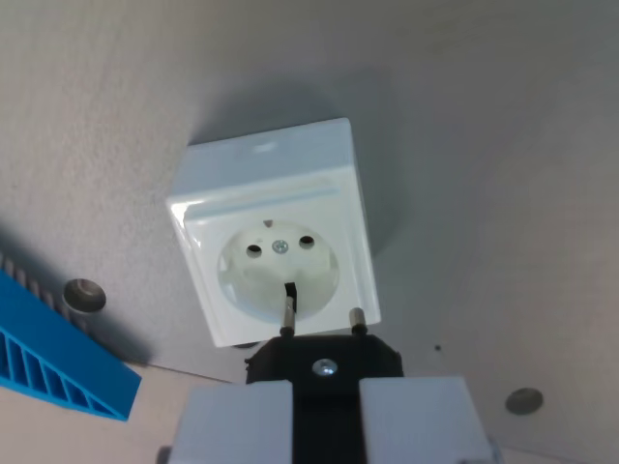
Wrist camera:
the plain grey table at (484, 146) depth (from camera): 8.7 inches
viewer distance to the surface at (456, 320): 10.3 inches
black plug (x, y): (324, 360)
